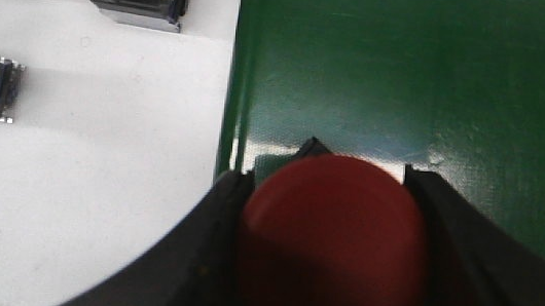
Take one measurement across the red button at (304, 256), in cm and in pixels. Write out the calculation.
Real size ~ 3.7 cm
Edge pixels: (238, 256), (425, 256)
Size in the image = 425 - 238 = 187 px
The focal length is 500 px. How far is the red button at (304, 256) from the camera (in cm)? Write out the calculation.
Distance from the camera = focal length * real size / size in the image = 500 * 3.7 / 187 = 9.9 cm
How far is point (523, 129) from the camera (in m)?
0.184
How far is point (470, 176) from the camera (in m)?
0.181
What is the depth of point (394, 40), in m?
0.188
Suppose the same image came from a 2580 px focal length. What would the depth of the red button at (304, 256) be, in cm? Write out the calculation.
Distance from the camera = focal length * real size / size in the image = 2580 * 3.7 / 187 = 51.0 cm
